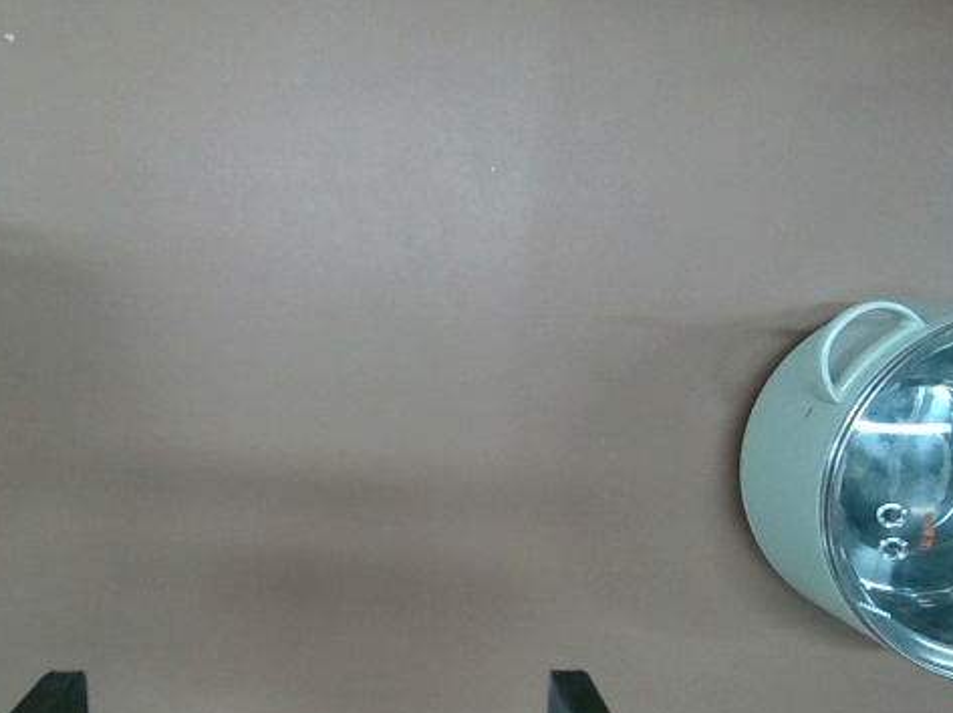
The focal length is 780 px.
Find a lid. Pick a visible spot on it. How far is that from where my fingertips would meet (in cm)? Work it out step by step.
Where the fingertips would meet: pixel (319, 688), depth ≈ 16.4 cm
Lid: pixel (915, 476), depth ≈ 56.2 cm
Ahead = object depth - fingertip depth = 56.2 - 16.4 = 39.8 cm
Right of the fingertips ≈ 40.8 cm
Down from the fingertips ≈ -0.2 cm
Total distance = √(ahead² + right² + down²) = √(39.8² + 40.8² + (-0.2)²) = 57.0 cm
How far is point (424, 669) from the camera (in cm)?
63.3
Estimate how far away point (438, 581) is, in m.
0.625
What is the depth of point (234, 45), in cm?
58.4
